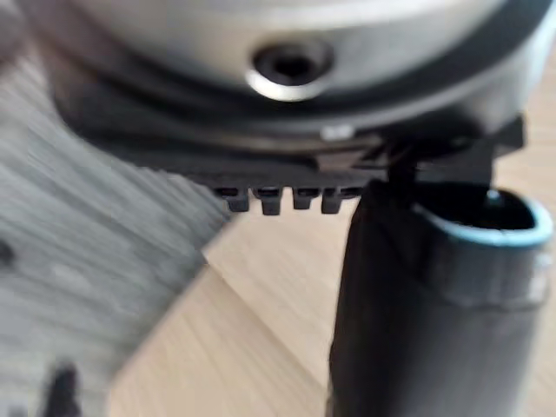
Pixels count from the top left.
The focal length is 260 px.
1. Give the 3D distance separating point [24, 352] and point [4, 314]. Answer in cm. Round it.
11 centimeters.
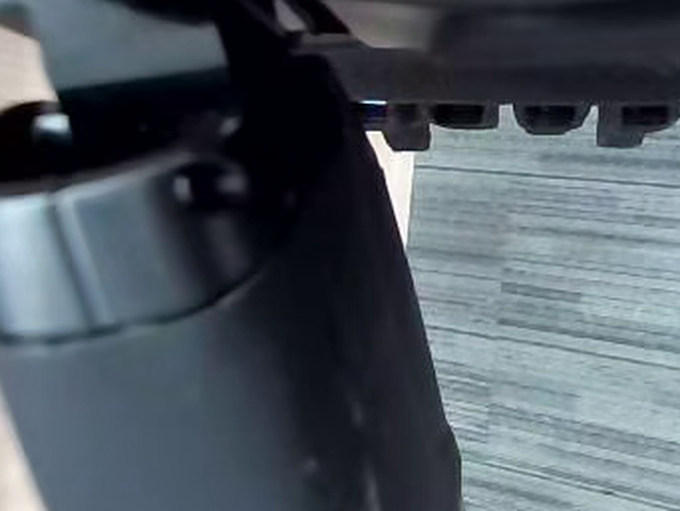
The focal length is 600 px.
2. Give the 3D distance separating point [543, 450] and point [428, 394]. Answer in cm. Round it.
62 centimeters.
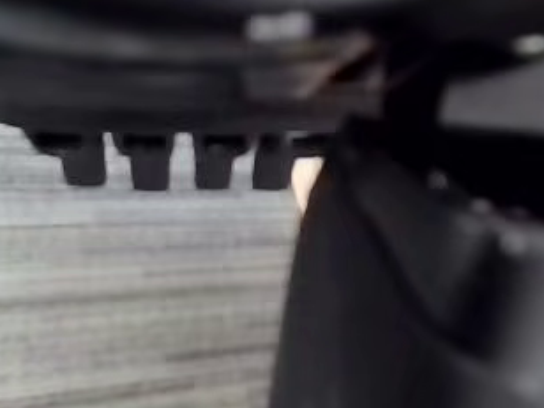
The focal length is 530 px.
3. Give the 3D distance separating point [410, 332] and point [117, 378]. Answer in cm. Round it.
57 centimeters.
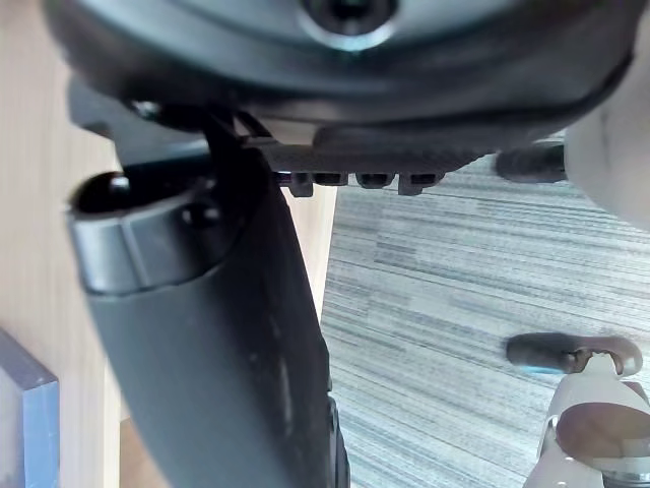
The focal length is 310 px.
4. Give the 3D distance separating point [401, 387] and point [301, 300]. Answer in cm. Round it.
71 centimeters.
